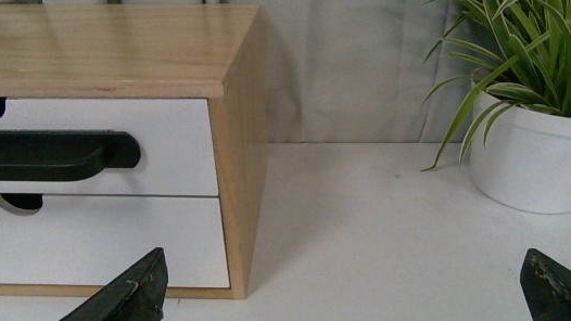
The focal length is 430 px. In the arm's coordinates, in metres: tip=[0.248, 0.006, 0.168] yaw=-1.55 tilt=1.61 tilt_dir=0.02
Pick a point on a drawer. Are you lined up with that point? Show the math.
Drawer: at (80, 240)
Where the gripper would land, going straight down: below the picture
Offset right in the picture ~ -0.193 m
Offset up in the picture ~ 0.208 m
Picture right, in the arm's axes = (cos(yaw), sin(yaw)) = (cos(-1.55), sin(-1.55)) = (0.021, -1.000)
Picture up, in the arm's axes = (-sin(yaw), cos(yaw)) = (1.000, 0.021)
Move = offset right * picture right + offset up * picture up = -0.193 * (0.021, -1.000) + 0.208 * (1.000, 0.021) = (0.204, 0.197) m
New position = tip + move = (0.248, 0.006) + (0.204, 0.197) = (0.452, 0.203) m
Length of the move = sqrt(0.204**2 + 0.197**2) = 0.284 m
Lined up (within 0.02 m)? 0.284 >= 0.02, so no
